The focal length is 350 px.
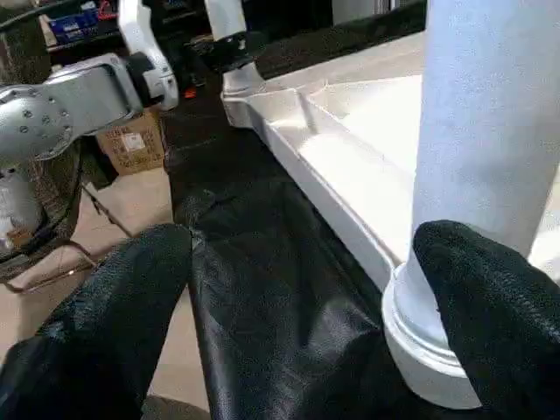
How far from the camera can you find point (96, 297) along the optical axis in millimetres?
66

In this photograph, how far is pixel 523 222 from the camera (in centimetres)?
10.6

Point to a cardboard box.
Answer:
(131, 140)

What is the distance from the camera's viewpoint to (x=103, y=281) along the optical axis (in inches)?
2.73

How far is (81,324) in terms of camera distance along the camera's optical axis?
6.1cm

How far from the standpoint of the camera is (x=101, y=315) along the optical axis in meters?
0.06

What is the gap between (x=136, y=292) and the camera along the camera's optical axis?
7.2 centimetres

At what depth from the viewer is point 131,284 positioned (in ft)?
0.24

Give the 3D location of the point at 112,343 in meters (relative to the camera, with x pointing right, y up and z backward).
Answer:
(-0.031, -0.025, -0.064)

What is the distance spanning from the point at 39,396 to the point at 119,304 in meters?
0.02

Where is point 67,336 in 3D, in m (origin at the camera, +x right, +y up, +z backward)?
(-0.035, -0.021, -0.058)

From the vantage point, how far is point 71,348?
0.188ft
